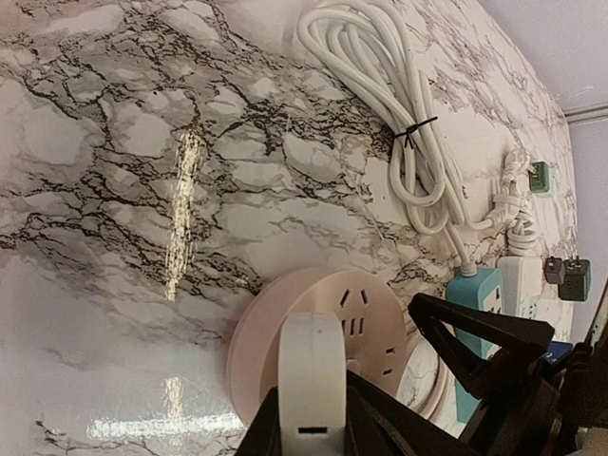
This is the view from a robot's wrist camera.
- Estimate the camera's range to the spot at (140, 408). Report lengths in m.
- 0.122 m
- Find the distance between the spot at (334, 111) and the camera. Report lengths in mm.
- 187 mm
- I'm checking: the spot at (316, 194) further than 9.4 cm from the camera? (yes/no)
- Yes
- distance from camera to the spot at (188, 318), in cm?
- 13.8 cm
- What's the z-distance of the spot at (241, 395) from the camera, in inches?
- 5.1 in
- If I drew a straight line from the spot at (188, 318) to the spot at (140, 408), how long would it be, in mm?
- 52 mm
